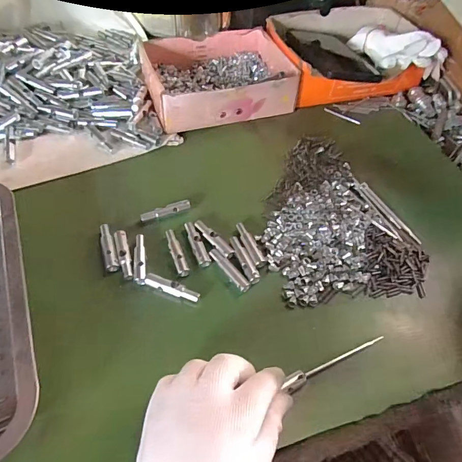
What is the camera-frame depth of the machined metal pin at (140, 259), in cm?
35.6
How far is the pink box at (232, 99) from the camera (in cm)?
49.5
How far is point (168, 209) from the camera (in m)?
0.383
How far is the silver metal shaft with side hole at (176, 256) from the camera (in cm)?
36.1
